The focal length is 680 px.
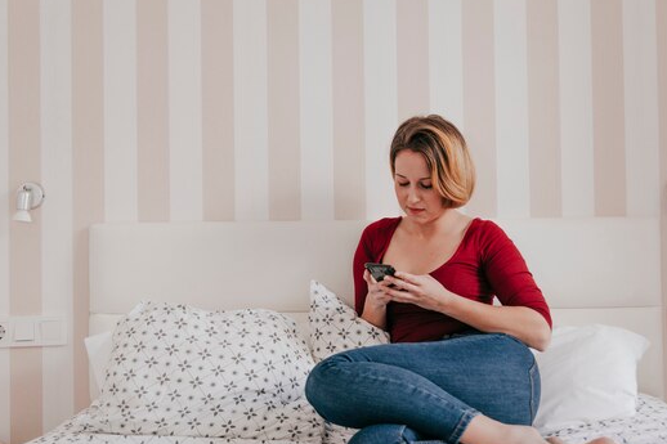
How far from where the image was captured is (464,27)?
228 centimetres

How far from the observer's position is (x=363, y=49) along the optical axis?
7.49 ft

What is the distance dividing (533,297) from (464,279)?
19 cm

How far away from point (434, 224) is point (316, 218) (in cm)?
48

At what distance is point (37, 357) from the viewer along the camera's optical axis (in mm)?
2242

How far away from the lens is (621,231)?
216cm

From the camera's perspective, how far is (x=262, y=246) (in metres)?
2.16

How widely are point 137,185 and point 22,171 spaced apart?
1.24 feet

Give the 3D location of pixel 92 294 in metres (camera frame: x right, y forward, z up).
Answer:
(-0.77, 2.18, -0.23)

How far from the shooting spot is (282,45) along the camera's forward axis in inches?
89.9

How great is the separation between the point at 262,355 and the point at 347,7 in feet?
3.93

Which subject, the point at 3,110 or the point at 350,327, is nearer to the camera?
the point at 350,327

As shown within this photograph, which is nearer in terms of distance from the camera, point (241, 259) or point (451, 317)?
point (451, 317)

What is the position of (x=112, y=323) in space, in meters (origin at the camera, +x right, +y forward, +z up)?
(-0.69, 2.15, -0.32)

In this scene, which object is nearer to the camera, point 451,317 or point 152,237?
point 451,317

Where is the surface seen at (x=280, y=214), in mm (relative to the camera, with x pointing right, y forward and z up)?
(-176, 2257, 25)

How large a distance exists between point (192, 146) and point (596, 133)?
1.35 metres

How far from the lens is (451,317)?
1.74 metres

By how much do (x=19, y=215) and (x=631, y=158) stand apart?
199 centimetres

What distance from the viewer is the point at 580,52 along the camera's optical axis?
7.47 feet

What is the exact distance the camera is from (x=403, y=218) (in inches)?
80.1
